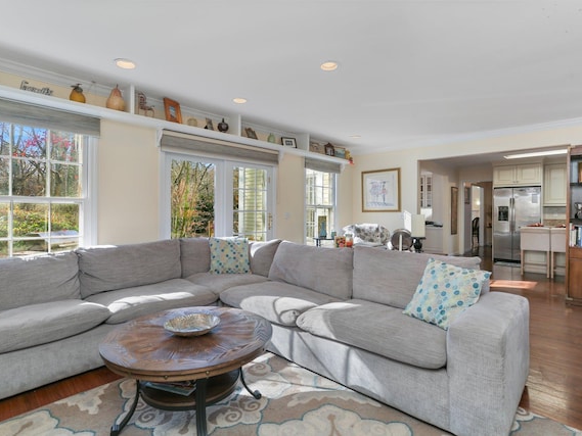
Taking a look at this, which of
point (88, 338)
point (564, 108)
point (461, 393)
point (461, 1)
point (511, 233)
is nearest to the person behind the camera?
point (461, 393)

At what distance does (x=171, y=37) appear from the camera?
2.42m

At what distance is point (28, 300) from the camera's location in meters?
2.52

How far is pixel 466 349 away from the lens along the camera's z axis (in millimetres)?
1670

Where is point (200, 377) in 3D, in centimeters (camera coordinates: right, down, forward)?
(-40, 71, 147)

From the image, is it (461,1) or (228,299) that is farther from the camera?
(228,299)

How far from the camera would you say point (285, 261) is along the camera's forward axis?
3.42 metres

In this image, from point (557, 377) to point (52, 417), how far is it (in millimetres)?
3287

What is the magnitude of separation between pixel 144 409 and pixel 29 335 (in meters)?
0.90

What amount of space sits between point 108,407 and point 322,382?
134 centimetres

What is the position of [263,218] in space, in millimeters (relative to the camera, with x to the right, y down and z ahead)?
(-428, 0, 5078)

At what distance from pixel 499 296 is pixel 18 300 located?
11.3 ft

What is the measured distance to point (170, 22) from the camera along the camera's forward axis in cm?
223

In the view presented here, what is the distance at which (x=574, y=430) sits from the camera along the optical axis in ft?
5.84

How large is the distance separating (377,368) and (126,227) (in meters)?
2.98

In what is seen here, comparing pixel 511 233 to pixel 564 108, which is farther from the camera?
pixel 511 233

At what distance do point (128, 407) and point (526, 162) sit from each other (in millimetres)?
8069

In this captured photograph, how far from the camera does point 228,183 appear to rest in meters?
4.61

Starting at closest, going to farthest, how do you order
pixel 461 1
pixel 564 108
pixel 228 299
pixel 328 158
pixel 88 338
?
pixel 461 1 < pixel 88 338 < pixel 228 299 < pixel 564 108 < pixel 328 158

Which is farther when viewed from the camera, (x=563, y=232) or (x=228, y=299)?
(x=563, y=232)

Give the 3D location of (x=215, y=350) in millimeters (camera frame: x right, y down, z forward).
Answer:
(-380, 666, 1649)

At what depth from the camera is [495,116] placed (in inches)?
171

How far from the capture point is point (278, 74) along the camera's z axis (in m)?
3.07
